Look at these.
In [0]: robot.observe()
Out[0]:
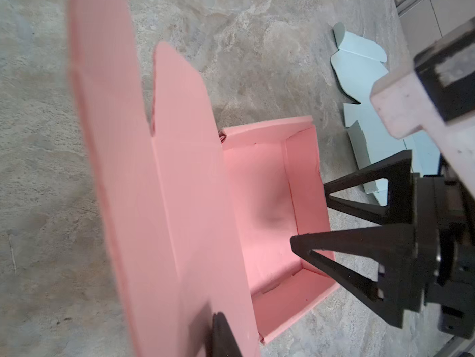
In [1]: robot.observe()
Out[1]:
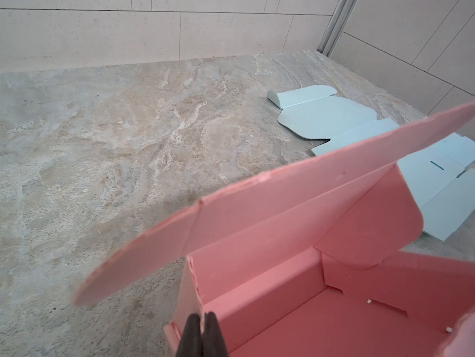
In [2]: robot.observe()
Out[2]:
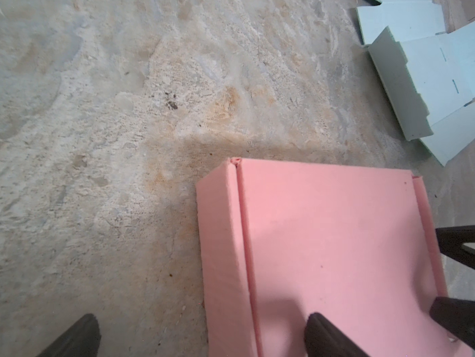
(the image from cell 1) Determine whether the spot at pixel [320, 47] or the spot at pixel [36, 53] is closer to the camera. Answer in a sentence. Of the two, the spot at pixel [320, 47] and the spot at pixel [36, 53], the one nearest the camera is the spot at pixel [36, 53].
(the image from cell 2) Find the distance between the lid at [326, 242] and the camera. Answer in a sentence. The lid at [326, 242] has a depth from the camera of 4.6 inches.
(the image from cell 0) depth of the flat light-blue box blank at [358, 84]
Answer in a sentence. The flat light-blue box blank at [358, 84] is at a depth of 18.0 inches.
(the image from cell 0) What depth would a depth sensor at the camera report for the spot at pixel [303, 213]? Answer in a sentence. Relative to the camera, the spot at pixel [303, 213] sits at a depth of 10.2 inches.
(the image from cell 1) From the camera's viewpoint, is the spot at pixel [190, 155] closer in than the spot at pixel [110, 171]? no
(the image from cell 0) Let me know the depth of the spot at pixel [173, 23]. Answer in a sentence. The distance between the lens and the spot at pixel [173, 23] is 9.9 inches.
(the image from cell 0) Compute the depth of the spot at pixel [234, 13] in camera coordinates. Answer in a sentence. The depth of the spot at pixel [234, 13] is 12.4 inches.
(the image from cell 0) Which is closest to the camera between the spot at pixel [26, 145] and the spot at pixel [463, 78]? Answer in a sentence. Of the spot at pixel [26, 145] and the spot at pixel [463, 78], nearest the camera position is the spot at pixel [463, 78].
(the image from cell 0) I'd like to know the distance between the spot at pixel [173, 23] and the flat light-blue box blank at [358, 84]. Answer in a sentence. The vector from the spot at pixel [173, 23] to the flat light-blue box blank at [358, 84] has a length of 13.8 inches.
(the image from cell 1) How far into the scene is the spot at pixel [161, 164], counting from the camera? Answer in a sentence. As far as I can tell, the spot at pixel [161, 164] is 10.7 inches from the camera.
